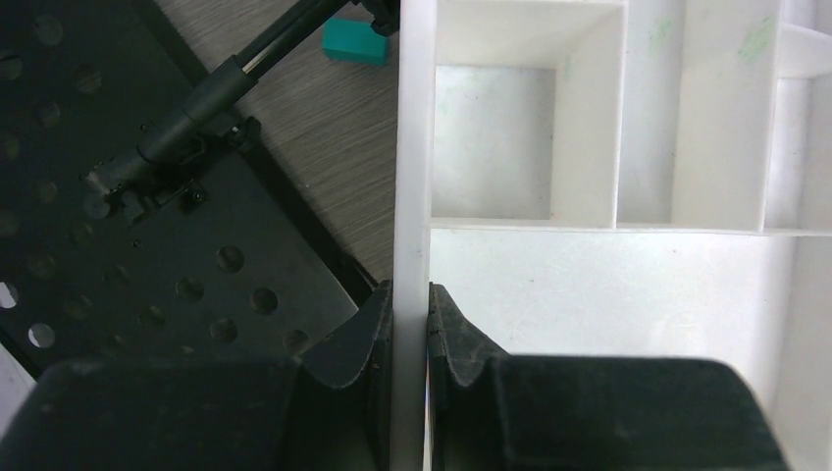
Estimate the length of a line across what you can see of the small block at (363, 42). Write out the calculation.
Real size: about 5.0 cm
Opposite edges: (323, 37), (386, 45)
Size in the image = sqrt((386 - 323)^2 + (45 - 37)^2) = 64 px
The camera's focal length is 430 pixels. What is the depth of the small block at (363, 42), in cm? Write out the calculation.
Distance from the camera = focal length * real size / size in the image = 430 * 5.0 / 64 = 33.6 cm
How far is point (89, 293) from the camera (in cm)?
34.4
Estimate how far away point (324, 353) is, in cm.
8.1
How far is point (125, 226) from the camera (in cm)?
33.5
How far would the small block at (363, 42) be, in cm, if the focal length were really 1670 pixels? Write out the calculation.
Distance from the camera = focal length * real size / size in the image = 1670 * 5.0 / 64 = 130.5 cm
